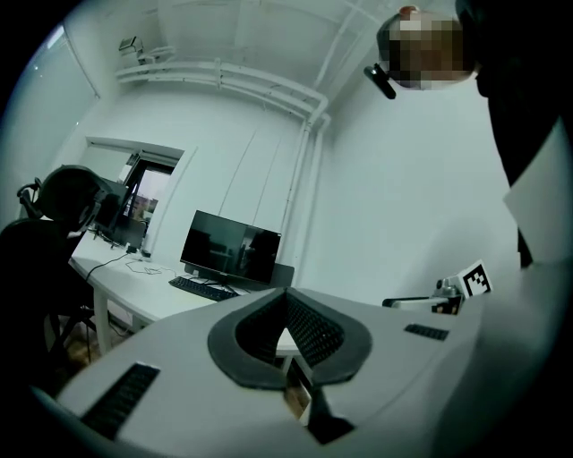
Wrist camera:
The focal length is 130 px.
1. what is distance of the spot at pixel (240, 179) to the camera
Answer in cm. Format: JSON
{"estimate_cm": 117.9}
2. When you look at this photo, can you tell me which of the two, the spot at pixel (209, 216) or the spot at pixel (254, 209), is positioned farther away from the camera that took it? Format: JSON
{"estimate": "spot at pixel (254, 209)"}
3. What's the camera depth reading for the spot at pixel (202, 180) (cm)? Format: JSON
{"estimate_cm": 106.8}
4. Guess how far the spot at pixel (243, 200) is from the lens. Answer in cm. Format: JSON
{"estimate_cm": 115.5}
